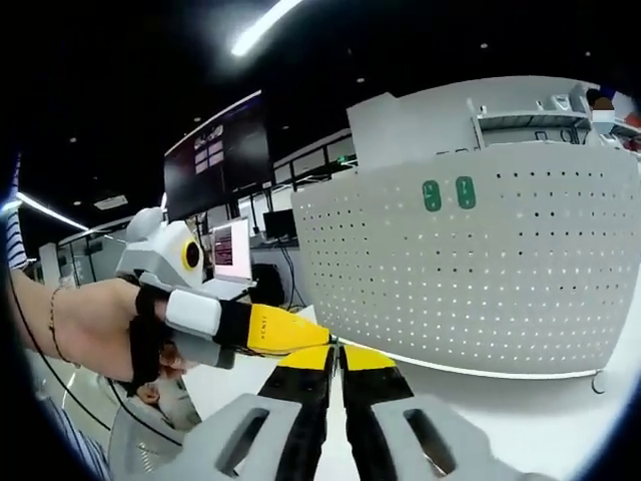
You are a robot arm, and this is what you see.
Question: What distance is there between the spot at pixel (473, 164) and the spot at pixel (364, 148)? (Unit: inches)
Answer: 118.1 inches.

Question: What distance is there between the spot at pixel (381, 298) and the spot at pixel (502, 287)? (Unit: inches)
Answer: 8.6 inches.

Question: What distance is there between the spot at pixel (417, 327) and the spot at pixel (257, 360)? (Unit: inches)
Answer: 15.0 inches.

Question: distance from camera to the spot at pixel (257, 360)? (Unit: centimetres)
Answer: 44.9 centimetres.

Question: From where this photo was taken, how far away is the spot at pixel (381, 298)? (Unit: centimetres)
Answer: 37.8 centimetres.

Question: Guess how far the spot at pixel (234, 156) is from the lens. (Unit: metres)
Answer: 0.596 metres.

